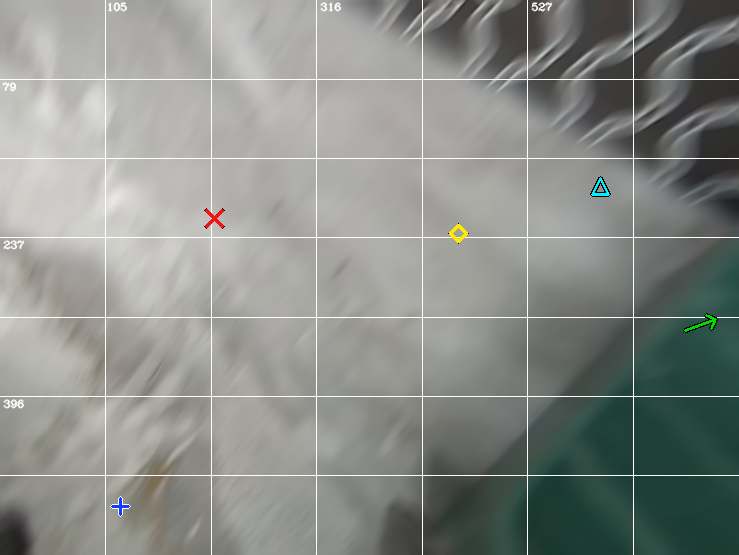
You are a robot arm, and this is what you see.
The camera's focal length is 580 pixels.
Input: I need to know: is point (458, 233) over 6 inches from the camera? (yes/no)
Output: yes
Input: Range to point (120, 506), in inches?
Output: Roughly 9.8 inches from the viewpoint.
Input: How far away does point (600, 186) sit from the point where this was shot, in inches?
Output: The depth is 18.2 inches.
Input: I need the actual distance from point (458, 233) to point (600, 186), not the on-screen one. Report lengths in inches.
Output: Straight line: 5.0 inches.
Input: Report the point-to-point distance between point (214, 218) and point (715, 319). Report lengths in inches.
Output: It comes to 9.9 inches.
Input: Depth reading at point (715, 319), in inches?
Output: It's 13.0 inches away.
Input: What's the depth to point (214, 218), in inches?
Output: I'd estimate 13.1 inches.
